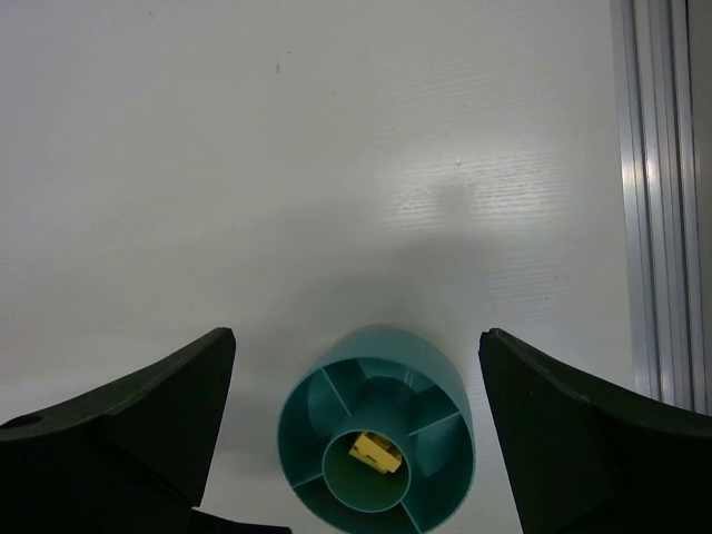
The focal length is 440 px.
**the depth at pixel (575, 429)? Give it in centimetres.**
The camera is 8.4 centimetres from pixel (575, 429).

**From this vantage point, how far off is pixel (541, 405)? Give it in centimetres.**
About 9.9 centimetres from the camera.

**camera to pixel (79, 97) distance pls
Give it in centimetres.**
Its depth is about 42.5 centimetres.

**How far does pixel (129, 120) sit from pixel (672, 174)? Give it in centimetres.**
48.1 centimetres

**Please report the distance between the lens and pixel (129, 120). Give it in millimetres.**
The depth is 419 millimetres.

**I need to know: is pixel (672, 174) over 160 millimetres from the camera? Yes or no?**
Yes

